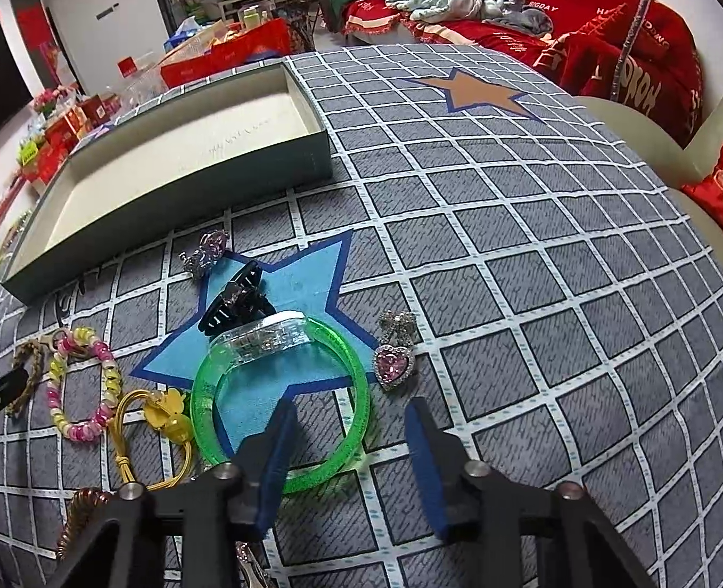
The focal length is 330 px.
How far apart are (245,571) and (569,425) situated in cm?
14.8

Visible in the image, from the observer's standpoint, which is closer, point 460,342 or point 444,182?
point 460,342

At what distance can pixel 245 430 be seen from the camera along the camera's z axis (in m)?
0.12

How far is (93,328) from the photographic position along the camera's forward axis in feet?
0.51

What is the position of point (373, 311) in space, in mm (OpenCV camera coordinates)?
(6, 8, 151)

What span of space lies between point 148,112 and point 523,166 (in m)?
0.38

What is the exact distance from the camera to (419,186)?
200 mm

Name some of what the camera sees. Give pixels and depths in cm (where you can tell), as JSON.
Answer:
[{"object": "pink heart brooch", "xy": [393, 362], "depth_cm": 12.9}, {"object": "cloth-covered table", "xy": [517, 228], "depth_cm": 17.8}, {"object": "crystal clip", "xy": [206, 253], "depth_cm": 16.6}, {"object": "bead bracelet", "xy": [83, 383]}, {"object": "green bangle", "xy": [282, 383]}, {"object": "metal clip", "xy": [254, 574], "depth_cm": 8.4}]

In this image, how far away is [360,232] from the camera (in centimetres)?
17.9

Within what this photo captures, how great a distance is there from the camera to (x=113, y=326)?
0.507 ft

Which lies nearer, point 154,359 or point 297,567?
point 297,567

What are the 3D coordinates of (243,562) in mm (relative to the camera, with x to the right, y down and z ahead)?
(-44, 100, 87)

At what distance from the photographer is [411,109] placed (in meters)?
0.27

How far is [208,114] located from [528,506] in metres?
0.40

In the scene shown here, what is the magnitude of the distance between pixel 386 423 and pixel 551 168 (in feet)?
0.75

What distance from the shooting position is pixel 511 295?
0.15m

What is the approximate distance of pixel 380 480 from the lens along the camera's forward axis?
0.11 m

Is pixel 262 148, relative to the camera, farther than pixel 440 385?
Yes
